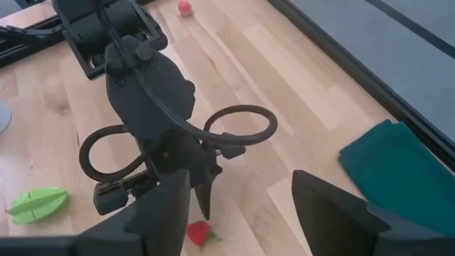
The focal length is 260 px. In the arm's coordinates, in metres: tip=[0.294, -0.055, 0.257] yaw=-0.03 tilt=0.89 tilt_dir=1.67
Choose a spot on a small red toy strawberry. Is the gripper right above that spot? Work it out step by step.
Small red toy strawberry: at (201, 234)
Spot straight below the gripper: (261, 255)
Gap right in the picture ≈ -0.080 m
Gap up in the picture ≈ 0.027 m
Picture right, in the arm's axes = (cos(yaw), sin(yaw)) = (cos(-0.03), sin(-0.03)) = (1.000, -0.030)
Picture up, in the arm's axes = (-sin(yaw), cos(yaw)) = (0.030, 1.000)
Move = gap right · picture right + gap up · picture up = -0.080 · (1.000, -0.030) + 0.027 · (0.030, 1.000) = (-0.079, 0.029) m
Goal = tip + move = (0.294, -0.055) + (-0.079, 0.029) = (0.215, -0.026) m
Length of the move = √((-0.079)² + 0.029²) = 0.084 m
Lined up (within 0.02 m)? 0.084 ≥ 0.02, so no
